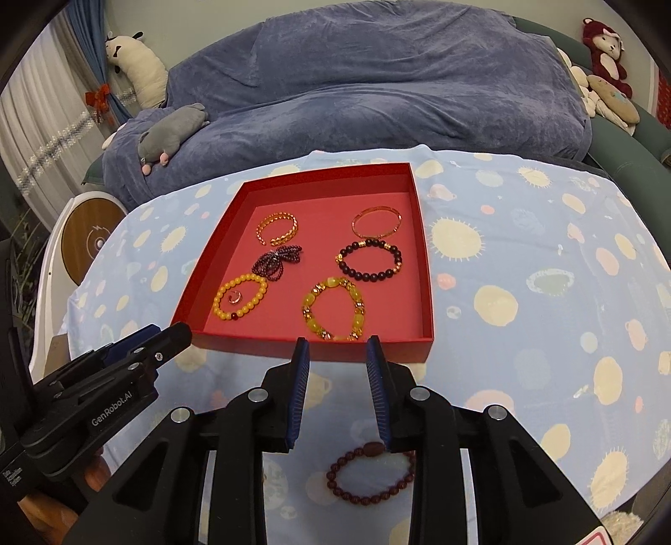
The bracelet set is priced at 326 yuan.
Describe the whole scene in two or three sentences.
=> A shallow red box holding several bracelets and a dark bow-shaped item sits on a light blue patterned cloth, with a dark reddish-brown beaded bracelet lying outside it. Black gripper jaws reach in from the bottom of the view. Behind the table is a sofa draped with a grey-blue cover, with plush toys around it.
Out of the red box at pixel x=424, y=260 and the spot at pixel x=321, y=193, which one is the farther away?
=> spot at pixel x=321, y=193
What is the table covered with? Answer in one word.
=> Tablecloth
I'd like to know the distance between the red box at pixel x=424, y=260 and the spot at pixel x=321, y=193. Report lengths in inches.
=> 7.9
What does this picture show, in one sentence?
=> A black gripper is held over a cloth-covered table where a red box of bracelets sits, with one more beaded bracelet lying in front of the box.
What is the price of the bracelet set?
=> 326 yuan
